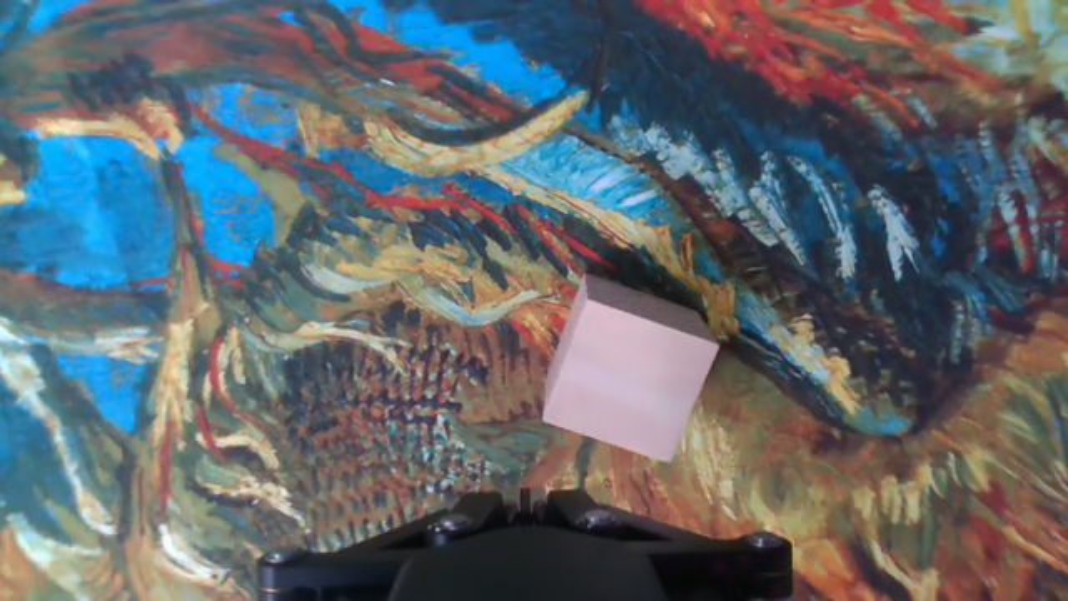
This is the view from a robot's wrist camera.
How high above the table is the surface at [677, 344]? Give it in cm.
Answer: 5.7cm.
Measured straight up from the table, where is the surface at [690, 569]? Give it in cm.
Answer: 25.2cm.
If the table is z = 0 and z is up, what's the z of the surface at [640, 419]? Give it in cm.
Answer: 5.7cm.
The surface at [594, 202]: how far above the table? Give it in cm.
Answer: 0.0cm.
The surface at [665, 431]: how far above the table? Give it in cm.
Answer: 5.7cm.
